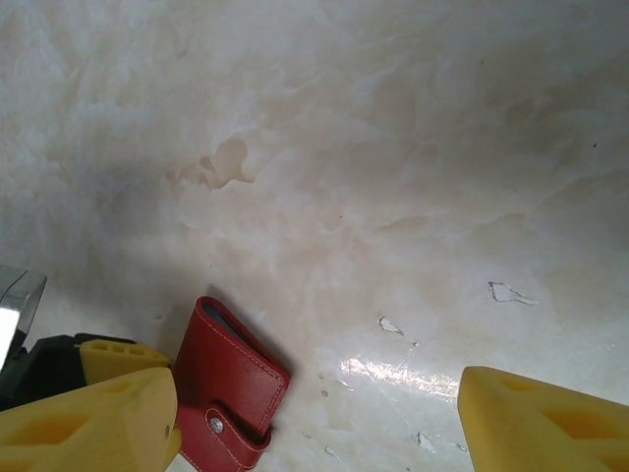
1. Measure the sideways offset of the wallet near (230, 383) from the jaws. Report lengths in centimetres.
left 4.8 centimetres
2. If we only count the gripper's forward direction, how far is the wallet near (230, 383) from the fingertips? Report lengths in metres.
~0.093 metres
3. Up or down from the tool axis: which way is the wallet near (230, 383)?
down
